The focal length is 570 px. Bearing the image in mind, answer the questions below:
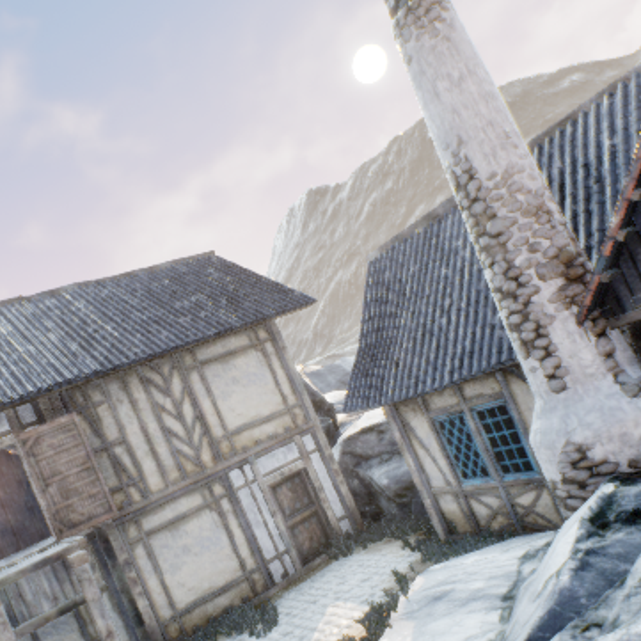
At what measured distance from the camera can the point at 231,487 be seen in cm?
1217

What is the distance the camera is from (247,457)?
12613 mm

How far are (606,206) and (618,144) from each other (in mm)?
935

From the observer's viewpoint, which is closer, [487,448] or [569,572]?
[569,572]

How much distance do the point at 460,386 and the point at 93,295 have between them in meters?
9.31

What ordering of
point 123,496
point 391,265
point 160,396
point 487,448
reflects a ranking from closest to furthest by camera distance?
point 487,448
point 123,496
point 160,396
point 391,265

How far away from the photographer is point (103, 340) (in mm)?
12084

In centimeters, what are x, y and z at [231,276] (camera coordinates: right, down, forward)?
(-254, -114, 1591)

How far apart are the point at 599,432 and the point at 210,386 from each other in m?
8.14

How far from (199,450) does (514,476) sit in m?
6.27

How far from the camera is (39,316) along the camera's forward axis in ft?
42.5

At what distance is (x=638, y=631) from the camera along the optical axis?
3.78m

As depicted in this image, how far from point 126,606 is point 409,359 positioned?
7.18 m

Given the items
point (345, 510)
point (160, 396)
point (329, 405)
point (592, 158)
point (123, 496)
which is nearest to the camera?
point (592, 158)

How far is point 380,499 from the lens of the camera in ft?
46.8

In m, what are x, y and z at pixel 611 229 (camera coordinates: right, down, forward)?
(2.99, -0.87, 6.77)

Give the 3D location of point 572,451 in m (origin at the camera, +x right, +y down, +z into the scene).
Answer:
(2.93, 1.62, 7.12)

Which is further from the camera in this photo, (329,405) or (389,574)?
(329,405)

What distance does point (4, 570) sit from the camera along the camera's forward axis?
28.4 feet

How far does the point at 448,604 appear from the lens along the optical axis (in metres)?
7.58

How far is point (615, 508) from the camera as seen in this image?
19.7ft

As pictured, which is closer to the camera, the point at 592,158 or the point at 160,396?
the point at 592,158

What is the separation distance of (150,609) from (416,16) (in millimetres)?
10685
